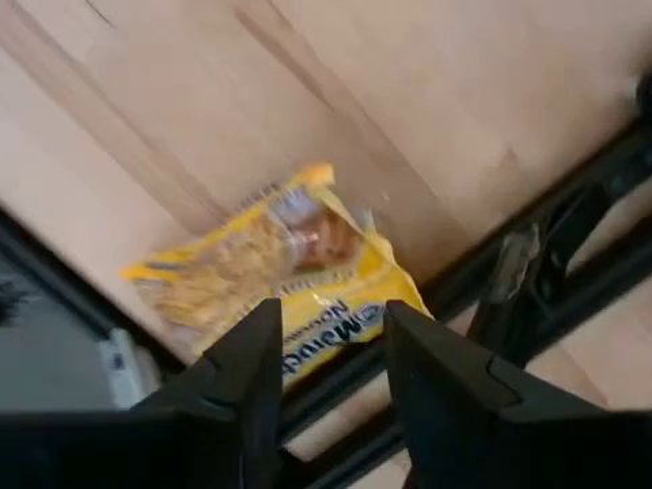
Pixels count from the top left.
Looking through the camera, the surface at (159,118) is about 23.4 cm away.
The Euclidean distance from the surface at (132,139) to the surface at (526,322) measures 23.0 cm.
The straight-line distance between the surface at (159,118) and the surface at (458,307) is 19.9 cm.
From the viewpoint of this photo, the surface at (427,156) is 24.9 cm away.
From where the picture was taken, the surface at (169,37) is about 22.2 cm away.
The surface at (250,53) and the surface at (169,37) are 4.2 cm apart.
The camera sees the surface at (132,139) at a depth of 23.7 cm.
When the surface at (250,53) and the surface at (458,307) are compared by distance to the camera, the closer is the surface at (250,53).
